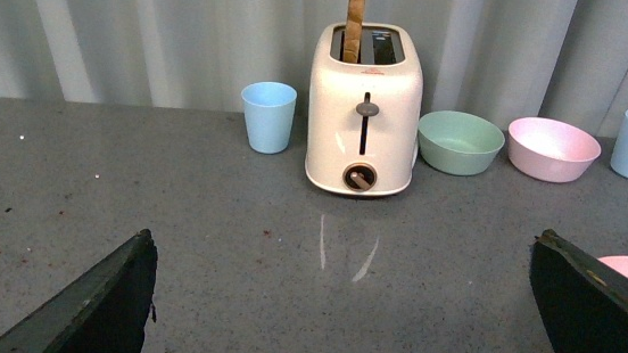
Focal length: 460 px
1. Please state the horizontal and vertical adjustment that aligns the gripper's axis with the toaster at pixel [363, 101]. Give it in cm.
Right 5.9 cm / down 13.0 cm
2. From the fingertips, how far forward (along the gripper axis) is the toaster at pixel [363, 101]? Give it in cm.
Around 37.4 cm
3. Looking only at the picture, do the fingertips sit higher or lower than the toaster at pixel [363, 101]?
Lower
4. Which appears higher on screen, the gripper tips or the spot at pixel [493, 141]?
The spot at pixel [493, 141]
